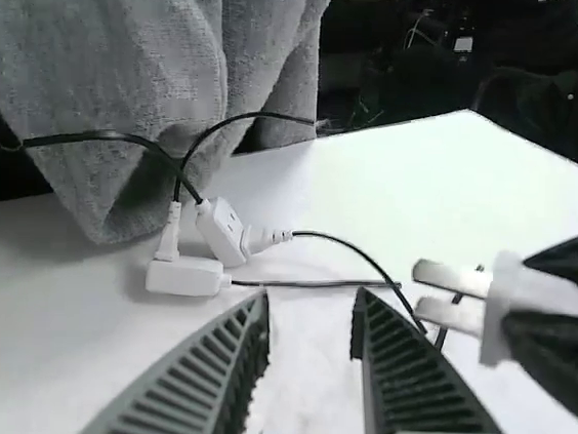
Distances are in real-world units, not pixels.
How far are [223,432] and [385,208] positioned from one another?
11.90 inches

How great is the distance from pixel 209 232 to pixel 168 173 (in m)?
0.054

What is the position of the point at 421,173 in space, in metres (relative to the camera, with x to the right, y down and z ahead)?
(0.119, -0.039, 0.417)

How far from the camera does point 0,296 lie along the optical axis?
271 millimetres

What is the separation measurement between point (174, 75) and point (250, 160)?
132 mm

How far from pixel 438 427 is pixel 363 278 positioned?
0.238 meters

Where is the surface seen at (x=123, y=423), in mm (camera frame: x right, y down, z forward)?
(-28, 35, 81)

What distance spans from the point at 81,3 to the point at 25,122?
8.3 centimetres

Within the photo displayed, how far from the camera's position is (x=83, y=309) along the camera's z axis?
0.270 m

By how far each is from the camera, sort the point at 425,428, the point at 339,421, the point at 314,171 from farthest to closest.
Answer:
1. the point at 314,171
2. the point at 339,421
3. the point at 425,428

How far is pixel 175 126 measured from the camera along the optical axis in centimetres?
28.7

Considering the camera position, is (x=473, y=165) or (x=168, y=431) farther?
(x=473, y=165)

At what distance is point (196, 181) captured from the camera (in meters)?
0.330

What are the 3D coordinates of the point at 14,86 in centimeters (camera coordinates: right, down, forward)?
(-16.0, -7.6, 27.2)

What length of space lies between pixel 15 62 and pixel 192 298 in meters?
0.169

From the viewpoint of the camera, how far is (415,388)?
0.085m

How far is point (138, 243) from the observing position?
314 mm

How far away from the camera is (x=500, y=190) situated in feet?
1.362

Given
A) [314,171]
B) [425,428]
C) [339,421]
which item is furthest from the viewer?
[314,171]

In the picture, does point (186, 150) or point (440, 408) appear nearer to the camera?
point (440, 408)

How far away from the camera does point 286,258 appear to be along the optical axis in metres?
0.317

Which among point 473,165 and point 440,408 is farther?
point 473,165

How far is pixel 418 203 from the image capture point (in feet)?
1.258
